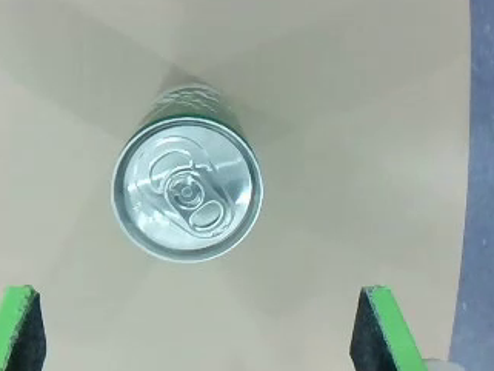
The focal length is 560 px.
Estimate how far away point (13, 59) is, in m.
0.307
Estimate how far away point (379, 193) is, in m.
0.332
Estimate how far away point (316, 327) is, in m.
0.351
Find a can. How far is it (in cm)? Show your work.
Pixel: (186, 194)
Edge pixels: (148, 116), (221, 253)
Size in pixels = sqrt((221 - 148)^2 + (253 - 116)^2) = 155 px
Physical size ≈ 5.5 cm
Depth = focal length * physical size / size in pixels = 560 * 5.5 / 155 = 19.9 cm
